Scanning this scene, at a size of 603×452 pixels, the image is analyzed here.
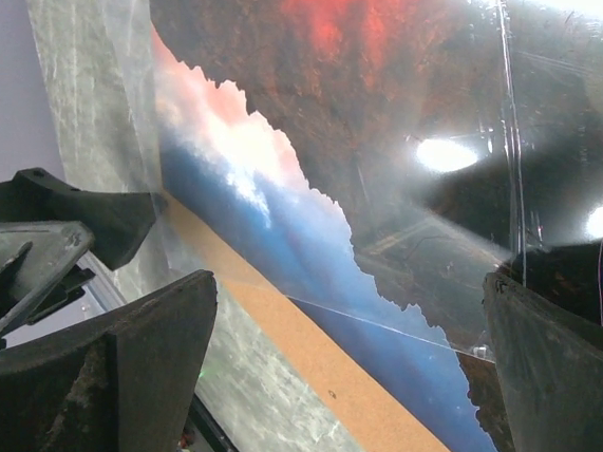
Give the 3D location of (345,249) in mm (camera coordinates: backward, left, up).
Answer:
(-201, -20, -10)

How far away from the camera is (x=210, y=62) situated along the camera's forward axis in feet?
0.787

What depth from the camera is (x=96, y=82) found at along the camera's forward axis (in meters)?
0.393

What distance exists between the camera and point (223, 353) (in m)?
0.371

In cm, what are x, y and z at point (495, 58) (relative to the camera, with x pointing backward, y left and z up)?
(-12.2, -5.4, 4.7)

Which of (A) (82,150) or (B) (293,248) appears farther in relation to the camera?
(A) (82,150)

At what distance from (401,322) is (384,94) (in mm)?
92

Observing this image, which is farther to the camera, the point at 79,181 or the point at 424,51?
the point at 79,181

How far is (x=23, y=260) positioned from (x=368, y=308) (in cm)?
20.2

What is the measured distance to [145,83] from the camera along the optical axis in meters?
0.316

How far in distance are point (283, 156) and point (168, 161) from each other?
132 millimetres

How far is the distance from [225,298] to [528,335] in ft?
0.831

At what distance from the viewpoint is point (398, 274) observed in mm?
179

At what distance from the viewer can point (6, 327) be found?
11.04 inches

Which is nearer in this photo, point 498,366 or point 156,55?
point 498,366

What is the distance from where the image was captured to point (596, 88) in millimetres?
103

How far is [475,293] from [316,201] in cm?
8.4

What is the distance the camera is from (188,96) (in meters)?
0.268

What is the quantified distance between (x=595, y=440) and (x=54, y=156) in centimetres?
63.0

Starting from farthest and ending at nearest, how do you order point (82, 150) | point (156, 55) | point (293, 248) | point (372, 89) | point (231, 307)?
point (82, 150) > point (231, 307) > point (156, 55) > point (293, 248) > point (372, 89)

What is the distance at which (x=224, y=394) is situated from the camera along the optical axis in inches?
15.72

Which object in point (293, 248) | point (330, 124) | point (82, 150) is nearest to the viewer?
point (330, 124)

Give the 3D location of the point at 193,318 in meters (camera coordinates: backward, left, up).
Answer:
(-0.134, 0.029, -0.026)
